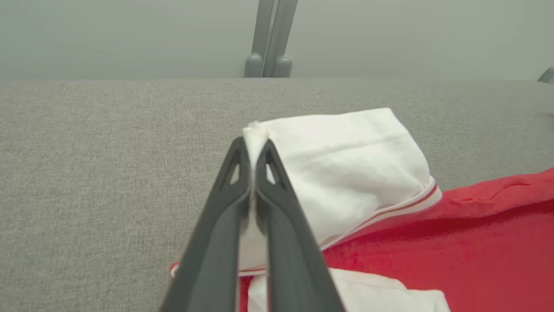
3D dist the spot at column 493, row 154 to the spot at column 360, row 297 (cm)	24.6
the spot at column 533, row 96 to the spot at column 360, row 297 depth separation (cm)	29.0
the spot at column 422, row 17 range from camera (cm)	68.8
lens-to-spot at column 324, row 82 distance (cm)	39.2
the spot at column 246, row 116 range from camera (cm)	29.9
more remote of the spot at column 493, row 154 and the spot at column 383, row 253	spot at column 493, row 154
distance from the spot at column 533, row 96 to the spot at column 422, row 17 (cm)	31.1
